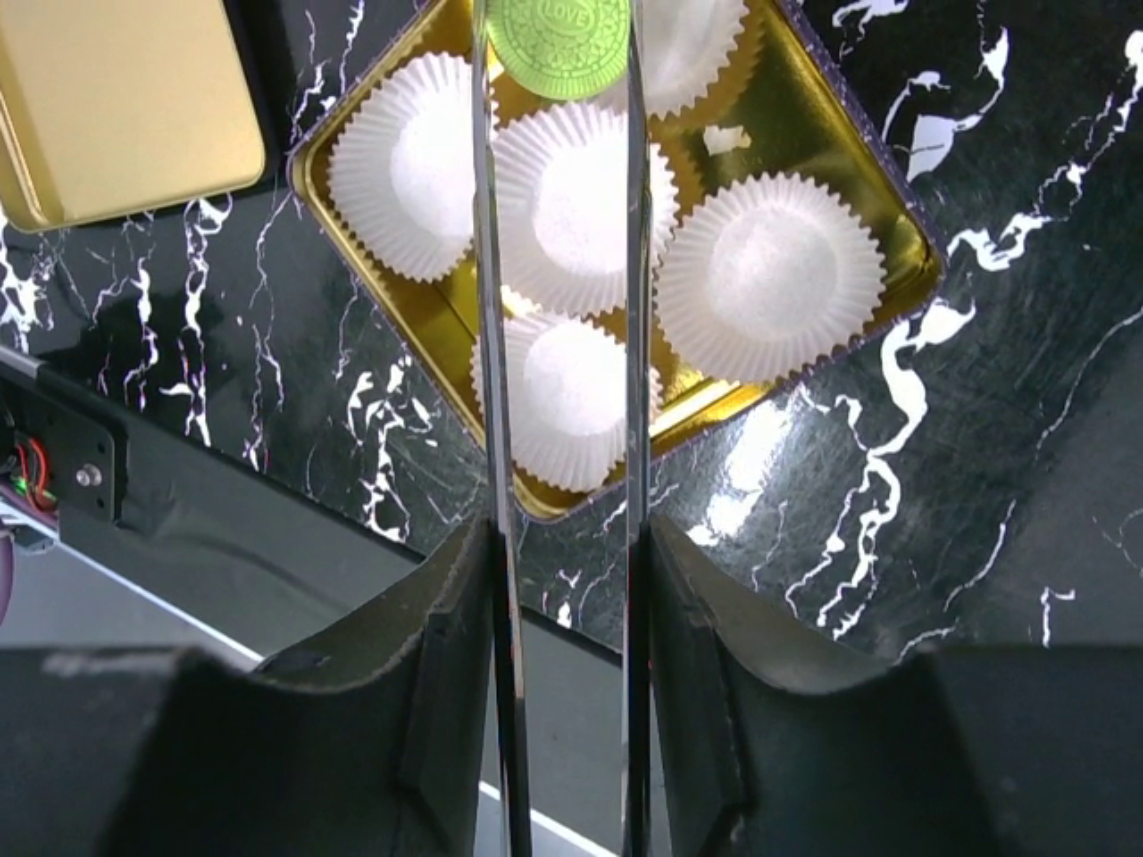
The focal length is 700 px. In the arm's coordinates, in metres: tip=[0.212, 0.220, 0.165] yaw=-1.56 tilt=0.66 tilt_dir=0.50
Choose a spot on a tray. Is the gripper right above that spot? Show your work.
Tray: at (788, 97)
Spot straight below the gripper: (689, 394)
Gap right in the image ≈ 0.028 m
Gap up in the image ≈ 0.101 m
Image right, in the arm's axes = (cos(yaw), sin(yaw)) = (cos(-1.56), sin(-1.56)) = (0.011, -1.000)
Image up, in the arm's axes = (-sin(yaw), cos(yaw)) = (1.000, 0.011)
Move = gap right × image right + gap up × image up = 0.028 × (0.011, -1.000) + 0.101 × (1.000, 0.011) = (0.101, -0.027) m
New position = tip + move = (0.212, 0.220) + (0.101, -0.027) = (0.313, 0.193) m
Length of the move = √(0.101² + (-0.027)²) = 0.105 m
Lined up (within 0.02 m)? 0.105 ≥ 0.02, so no
